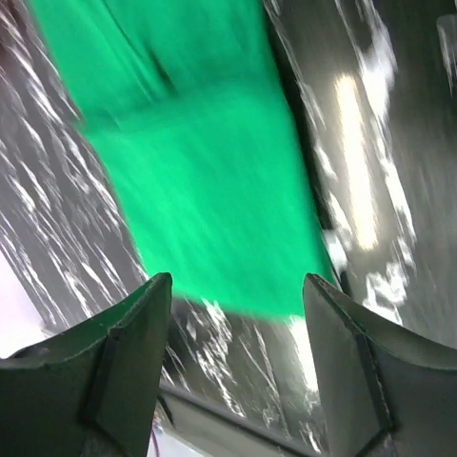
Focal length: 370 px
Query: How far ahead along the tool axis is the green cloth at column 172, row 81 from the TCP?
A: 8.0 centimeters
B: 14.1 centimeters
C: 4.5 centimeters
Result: B: 14.1 centimeters
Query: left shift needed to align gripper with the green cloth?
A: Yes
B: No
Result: A: Yes
